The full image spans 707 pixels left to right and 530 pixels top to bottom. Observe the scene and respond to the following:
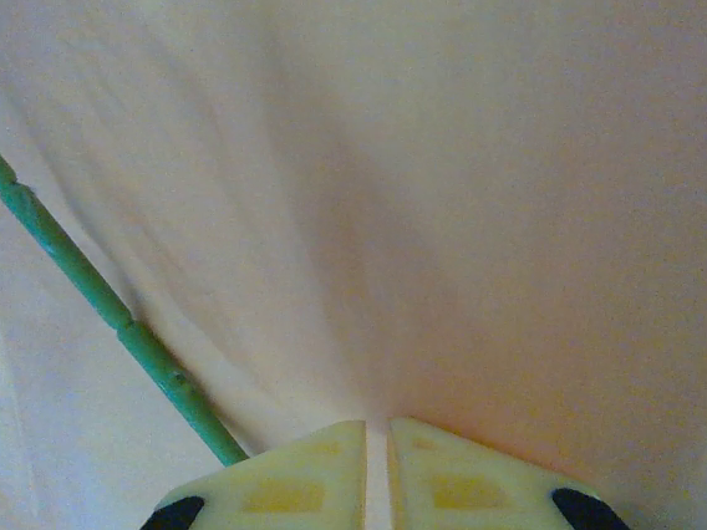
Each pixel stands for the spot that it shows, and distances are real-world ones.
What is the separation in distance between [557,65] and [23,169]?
0.114 meters

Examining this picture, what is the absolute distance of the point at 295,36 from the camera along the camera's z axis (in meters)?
0.071

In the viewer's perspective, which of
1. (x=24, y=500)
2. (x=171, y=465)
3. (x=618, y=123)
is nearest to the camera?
(x=618, y=123)

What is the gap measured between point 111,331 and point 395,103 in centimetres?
9.4

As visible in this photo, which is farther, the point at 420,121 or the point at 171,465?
the point at 171,465

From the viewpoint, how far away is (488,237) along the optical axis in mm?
72

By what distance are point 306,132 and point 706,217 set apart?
57 millimetres

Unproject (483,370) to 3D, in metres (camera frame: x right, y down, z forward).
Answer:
(0.022, 0.018, 0.082)

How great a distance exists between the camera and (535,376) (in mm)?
78

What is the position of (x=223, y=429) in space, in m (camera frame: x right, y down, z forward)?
(-0.031, 0.039, 0.116)

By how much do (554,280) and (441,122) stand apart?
0.028m

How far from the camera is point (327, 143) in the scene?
76mm

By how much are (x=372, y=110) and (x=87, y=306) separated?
92mm

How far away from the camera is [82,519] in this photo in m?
0.178

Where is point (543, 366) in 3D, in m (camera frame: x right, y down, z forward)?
(0.030, 0.016, 0.077)

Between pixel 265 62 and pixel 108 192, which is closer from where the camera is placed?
pixel 265 62

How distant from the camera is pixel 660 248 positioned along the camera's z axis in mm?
62

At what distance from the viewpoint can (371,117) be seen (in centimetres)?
7.1

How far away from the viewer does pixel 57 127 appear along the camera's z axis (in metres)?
0.101

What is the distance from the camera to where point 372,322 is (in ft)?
0.286

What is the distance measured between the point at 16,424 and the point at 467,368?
16.4cm

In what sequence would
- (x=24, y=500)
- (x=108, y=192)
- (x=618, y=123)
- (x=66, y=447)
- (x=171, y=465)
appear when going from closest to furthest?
1. (x=618, y=123)
2. (x=108, y=192)
3. (x=171, y=465)
4. (x=66, y=447)
5. (x=24, y=500)

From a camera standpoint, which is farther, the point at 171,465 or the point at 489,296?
the point at 171,465
